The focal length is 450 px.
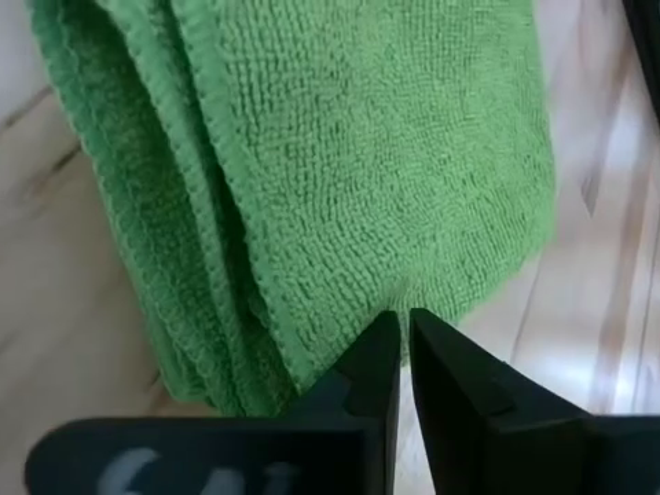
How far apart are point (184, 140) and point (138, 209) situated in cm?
1.6

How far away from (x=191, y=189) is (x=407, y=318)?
0.064 m

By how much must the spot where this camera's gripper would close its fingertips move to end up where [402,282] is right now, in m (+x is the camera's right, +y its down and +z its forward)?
(0.002, -0.011, 0.011)

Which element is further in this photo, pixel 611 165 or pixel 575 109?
pixel 611 165

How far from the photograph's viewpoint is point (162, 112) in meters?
0.081

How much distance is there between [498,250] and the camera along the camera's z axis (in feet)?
0.495

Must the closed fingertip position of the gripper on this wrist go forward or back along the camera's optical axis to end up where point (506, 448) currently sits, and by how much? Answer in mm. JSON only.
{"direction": "back", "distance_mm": 59}

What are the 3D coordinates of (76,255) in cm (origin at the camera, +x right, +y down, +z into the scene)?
(-4.6, 0.1, 8.4)

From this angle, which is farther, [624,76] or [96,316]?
[624,76]

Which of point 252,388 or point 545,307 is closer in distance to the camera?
point 252,388

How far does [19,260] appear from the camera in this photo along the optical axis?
0.079 metres

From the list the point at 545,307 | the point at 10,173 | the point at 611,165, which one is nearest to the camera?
the point at 10,173

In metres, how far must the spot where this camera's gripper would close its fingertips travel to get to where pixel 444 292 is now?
0.030

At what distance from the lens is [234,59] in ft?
0.296

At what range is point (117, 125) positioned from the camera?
8.4 cm

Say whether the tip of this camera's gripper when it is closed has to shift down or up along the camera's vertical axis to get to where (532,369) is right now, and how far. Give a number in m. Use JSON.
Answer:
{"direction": "down", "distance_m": 0.036}

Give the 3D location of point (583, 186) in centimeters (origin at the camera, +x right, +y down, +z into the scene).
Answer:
(15.4, -3.7, 26.0)

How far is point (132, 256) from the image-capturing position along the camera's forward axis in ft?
0.279

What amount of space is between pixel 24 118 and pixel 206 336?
5.0cm

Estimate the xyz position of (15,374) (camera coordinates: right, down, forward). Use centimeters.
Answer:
(-5.2, 2.1, 7.7)

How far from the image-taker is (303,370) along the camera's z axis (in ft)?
0.314

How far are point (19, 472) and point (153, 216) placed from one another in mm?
48

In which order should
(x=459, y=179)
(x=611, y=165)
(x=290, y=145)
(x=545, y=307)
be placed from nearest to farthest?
(x=290, y=145) → (x=459, y=179) → (x=545, y=307) → (x=611, y=165)

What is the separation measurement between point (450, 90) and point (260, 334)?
0.102m

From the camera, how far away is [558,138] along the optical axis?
241mm

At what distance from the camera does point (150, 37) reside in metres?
0.081

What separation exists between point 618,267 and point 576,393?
0.372 feet
